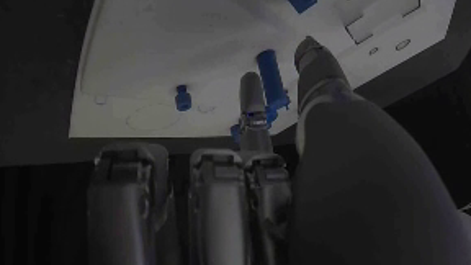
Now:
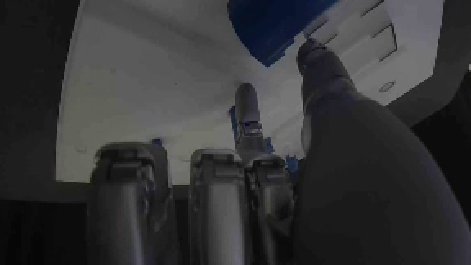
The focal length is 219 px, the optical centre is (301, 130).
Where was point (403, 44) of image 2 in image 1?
[424, 4]
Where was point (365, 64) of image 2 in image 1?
[389, 18]
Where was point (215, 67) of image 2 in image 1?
[252, 10]
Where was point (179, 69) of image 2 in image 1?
[217, 9]
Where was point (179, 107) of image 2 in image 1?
[210, 50]
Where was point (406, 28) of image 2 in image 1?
out of view
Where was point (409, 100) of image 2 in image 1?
[420, 62]
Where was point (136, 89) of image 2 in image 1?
[170, 29]
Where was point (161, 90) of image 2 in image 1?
[195, 31]
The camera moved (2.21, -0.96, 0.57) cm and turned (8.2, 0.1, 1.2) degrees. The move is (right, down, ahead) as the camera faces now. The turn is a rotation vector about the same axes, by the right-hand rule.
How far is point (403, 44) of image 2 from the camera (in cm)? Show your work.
Match in image 1: (424, 4)
Lens distortion: too large to triangulate
Depth ≈ 21.5 cm
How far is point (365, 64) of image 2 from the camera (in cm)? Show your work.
Match in image 1: (389, 18)
Lens distortion: too large to triangulate
Depth ≈ 18.2 cm
